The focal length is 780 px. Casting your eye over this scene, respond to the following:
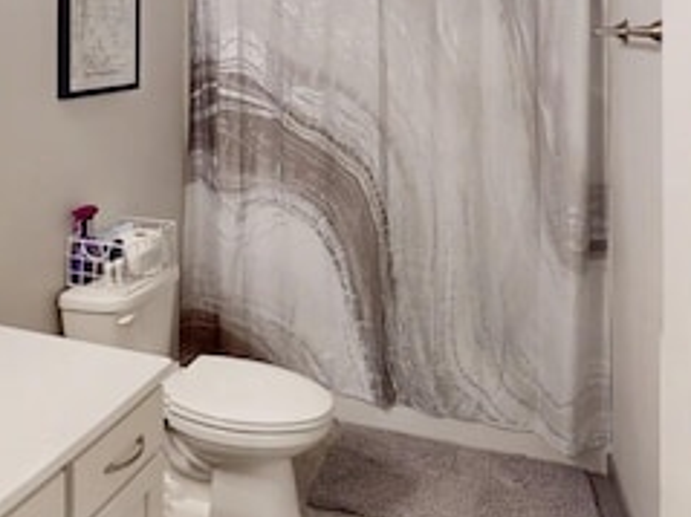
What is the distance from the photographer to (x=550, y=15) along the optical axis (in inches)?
95.5

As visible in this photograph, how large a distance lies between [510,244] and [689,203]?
6.21 feet

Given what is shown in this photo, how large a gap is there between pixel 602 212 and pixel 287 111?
1051 millimetres

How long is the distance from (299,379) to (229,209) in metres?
0.82

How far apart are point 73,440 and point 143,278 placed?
101 centimetres

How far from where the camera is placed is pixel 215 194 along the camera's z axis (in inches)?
109

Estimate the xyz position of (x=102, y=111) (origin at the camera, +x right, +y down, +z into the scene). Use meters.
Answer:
(-0.72, -0.43, 2.18)

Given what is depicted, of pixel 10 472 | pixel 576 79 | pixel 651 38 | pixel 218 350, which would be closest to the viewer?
pixel 10 472

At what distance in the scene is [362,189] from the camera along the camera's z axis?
267 centimetres

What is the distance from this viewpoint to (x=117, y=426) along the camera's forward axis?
4.27ft

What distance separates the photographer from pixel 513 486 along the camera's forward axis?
101 inches

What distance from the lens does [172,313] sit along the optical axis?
2340 millimetres

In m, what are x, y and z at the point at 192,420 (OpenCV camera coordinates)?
(-0.40, 0.41, 1.98)

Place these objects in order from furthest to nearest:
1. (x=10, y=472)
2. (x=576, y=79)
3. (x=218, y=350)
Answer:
(x=218, y=350) → (x=576, y=79) → (x=10, y=472)

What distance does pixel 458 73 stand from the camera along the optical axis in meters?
2.55

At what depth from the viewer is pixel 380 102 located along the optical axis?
8.57 feet

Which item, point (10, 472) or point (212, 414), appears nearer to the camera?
point (10, 472)

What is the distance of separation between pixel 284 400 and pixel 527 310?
92 centimetres

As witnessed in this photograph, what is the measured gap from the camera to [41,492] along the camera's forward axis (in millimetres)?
1109

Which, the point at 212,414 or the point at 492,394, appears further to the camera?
the point at 492,394

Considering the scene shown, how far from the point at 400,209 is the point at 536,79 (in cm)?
59

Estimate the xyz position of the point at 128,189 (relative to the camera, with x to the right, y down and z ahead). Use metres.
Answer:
(-0.69, -0.22, 2.37)

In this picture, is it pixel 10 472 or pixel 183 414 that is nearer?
pixel 10 472
